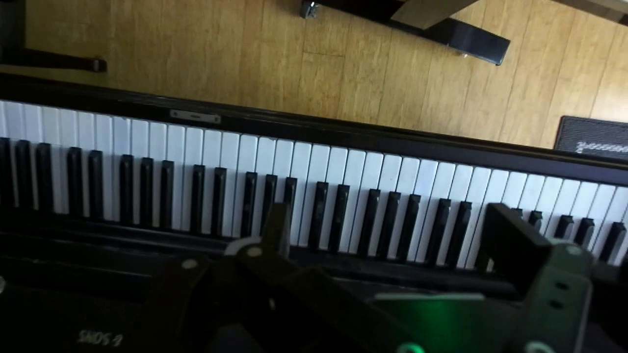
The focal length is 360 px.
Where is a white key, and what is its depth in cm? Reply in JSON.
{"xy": [371, 170], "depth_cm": 47.2}
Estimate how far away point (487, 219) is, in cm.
15.6
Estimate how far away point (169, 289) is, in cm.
9.7
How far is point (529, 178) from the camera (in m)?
0.467
